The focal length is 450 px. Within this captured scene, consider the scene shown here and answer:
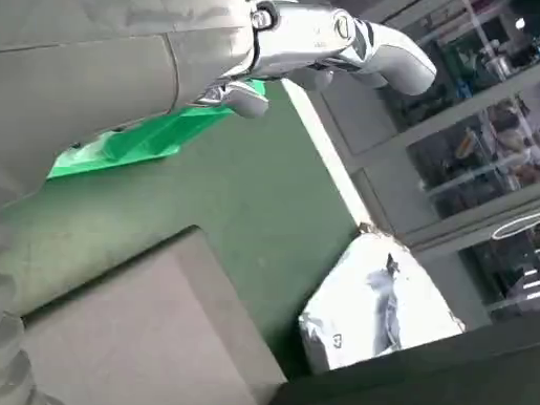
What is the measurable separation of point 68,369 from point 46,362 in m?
0.01

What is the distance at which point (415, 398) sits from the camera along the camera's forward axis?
0.784 ft

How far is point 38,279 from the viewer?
247 millimetres

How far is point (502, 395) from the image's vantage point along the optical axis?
215 mm

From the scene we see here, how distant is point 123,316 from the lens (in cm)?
24.4

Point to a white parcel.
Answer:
[378, 299]

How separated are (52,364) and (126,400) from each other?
41 mm

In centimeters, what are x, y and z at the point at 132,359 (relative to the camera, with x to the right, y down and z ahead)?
(-6.9, 8.0, 23.8)

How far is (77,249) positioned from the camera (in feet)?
0.89

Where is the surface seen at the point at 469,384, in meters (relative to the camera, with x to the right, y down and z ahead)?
(0.104, 0.095, 0.222)

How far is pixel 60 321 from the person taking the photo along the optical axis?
0.22 meters

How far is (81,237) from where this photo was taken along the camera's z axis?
0.28 metres

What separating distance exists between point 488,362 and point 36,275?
23.7 centimetres

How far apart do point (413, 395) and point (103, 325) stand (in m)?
0.17

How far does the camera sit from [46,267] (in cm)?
25.3
